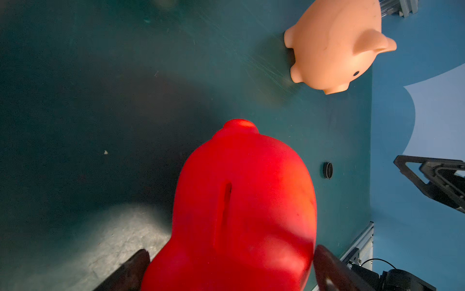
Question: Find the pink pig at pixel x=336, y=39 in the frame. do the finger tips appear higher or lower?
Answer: lower

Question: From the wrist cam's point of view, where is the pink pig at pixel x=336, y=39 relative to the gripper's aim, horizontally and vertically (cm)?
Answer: right by 12.6 / up by 11.0

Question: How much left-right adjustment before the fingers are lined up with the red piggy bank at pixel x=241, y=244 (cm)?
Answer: right by 0.5

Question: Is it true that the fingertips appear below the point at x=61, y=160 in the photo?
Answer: yes

